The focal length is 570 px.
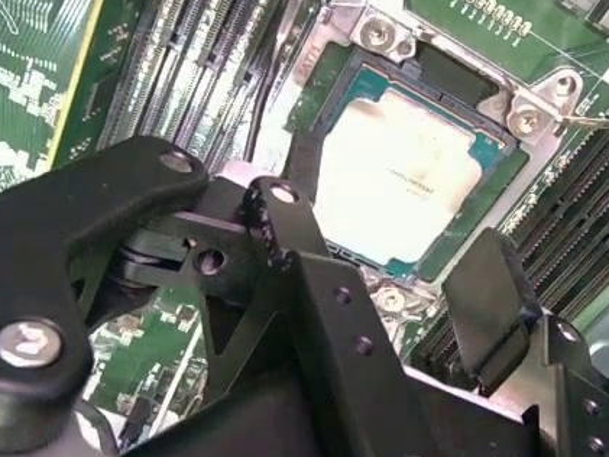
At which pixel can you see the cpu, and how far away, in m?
(401,169), 0.159 m

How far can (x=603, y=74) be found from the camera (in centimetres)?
14.8

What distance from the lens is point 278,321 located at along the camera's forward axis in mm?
93

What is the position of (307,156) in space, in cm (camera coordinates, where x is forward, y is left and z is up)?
(13.6, -0.1, 1.7)

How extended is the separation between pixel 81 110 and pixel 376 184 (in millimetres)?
78

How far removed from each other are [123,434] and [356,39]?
0.172m

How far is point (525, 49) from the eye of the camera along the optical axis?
14.7 cm

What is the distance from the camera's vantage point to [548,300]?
0.185 m

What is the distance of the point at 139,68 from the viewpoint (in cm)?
15.9

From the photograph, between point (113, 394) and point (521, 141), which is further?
point (113, 394)

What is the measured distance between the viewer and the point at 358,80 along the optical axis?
0.492 ft

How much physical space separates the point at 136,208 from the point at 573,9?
11.9 centimetres

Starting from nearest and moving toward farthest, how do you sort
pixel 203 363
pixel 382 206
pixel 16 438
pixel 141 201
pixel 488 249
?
pixel 16 438 < pixel 141 201 < pixel 488 249 < pixel 382 206 < pixel 203 363

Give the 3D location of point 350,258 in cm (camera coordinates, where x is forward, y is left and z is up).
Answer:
(17.7, -1.5, -0.9)

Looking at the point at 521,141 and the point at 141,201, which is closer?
the point at 141,201

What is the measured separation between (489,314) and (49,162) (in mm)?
108

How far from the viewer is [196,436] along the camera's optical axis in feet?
0.210

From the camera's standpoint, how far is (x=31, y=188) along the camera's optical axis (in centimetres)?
8.4
